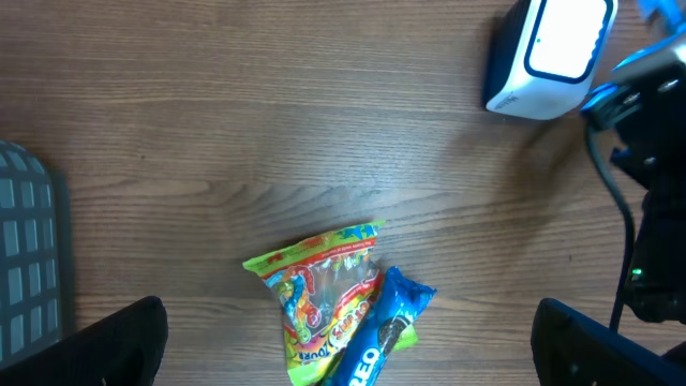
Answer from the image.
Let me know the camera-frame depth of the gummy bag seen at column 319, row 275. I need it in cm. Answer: 32.9 centimetres or so.
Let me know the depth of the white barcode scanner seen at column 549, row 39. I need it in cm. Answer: 34.0 centimetres or so.
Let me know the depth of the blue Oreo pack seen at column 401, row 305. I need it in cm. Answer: 33.7 centimetres or so.
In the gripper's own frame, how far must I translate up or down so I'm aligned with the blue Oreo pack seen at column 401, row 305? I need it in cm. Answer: It's 17.3 centimetres down in the gripper's frame.
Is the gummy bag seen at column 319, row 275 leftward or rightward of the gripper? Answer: Left for the gummy bag seen at column 319, row 275.
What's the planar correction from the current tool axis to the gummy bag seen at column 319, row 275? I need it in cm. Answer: You'd move 2.3 centimetres left and 14.1 centimetres down.
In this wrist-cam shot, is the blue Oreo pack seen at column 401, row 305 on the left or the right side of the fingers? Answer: My answer: right.
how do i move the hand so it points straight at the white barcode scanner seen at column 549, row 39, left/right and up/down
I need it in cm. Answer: Slide 20.1 centimetres right and 6.0 centimetres up.
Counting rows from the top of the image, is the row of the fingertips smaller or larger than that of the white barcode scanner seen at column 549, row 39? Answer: The row number is larger for the fingertips.
